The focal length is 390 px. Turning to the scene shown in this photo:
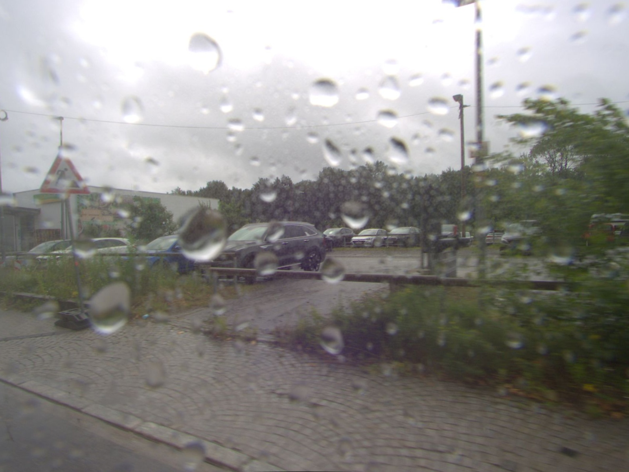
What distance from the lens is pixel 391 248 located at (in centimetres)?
2437

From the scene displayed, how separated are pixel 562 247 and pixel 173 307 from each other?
21.5 feet

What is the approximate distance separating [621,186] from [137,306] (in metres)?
7.69

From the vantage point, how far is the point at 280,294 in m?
8.82

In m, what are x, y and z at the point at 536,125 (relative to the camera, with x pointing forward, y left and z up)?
(3.74, -2.08, 1.00)

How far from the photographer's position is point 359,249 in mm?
25979

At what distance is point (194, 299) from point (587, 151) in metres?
7.27

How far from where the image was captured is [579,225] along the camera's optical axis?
12.8 feet

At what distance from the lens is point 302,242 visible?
487 inches

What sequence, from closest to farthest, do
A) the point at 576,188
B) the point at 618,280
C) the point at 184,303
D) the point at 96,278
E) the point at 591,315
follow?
the point at 618,280 < the point at 591,315 < the point at 576,188 < the point at 184,303 < the point at 96,278

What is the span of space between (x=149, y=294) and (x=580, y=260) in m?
7.46

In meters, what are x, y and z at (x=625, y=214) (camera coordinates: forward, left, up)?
(4.19, -3.26, 0.21)

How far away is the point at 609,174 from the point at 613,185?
0.35 feet

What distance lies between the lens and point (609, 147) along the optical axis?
3.61 meters

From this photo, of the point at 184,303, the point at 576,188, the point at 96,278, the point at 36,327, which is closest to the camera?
the point at 576,188

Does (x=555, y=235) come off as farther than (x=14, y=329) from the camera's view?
No

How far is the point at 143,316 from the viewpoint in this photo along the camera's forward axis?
6.89 metres

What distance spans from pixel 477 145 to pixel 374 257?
14525mm

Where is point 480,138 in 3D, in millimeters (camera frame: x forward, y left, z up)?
(5493, -2302, 1303)

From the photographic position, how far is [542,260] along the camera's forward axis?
3.97 metres

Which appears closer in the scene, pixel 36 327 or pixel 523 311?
pixel 523 311

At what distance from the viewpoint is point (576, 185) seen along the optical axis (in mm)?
3878

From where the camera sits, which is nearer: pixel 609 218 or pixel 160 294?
pixel 609 218
